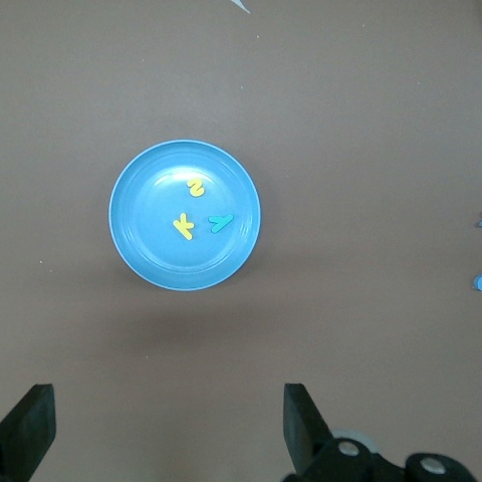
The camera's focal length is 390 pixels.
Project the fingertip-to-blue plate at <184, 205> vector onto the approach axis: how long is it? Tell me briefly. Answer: Close to 0.366 meters.
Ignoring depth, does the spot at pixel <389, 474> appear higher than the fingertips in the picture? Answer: No.
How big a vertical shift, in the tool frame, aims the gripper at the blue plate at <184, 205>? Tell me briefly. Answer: Approximately 0.084 meters up.
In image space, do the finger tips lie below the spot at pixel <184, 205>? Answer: Yes.
